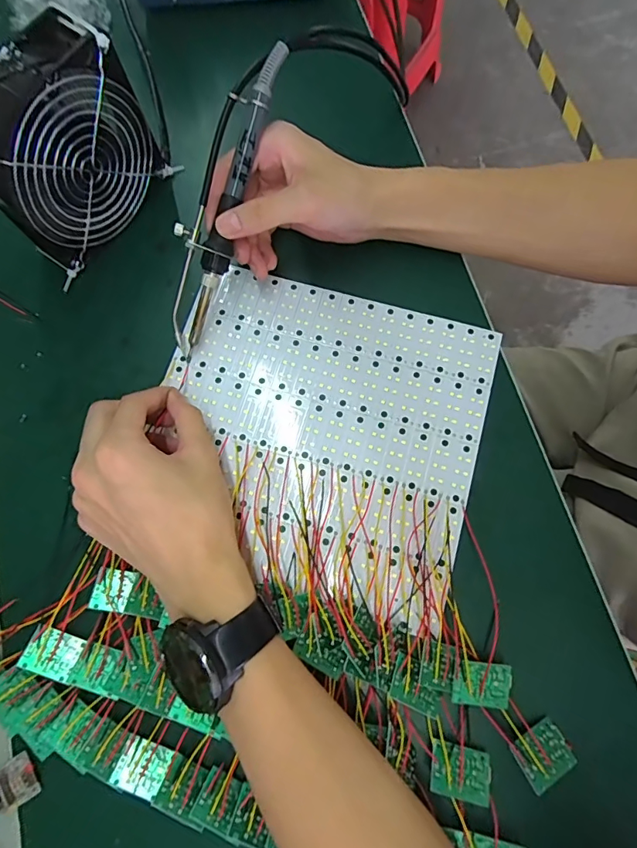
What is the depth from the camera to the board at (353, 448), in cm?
33.1
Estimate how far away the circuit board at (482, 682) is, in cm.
28.0
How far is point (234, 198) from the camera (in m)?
0.30
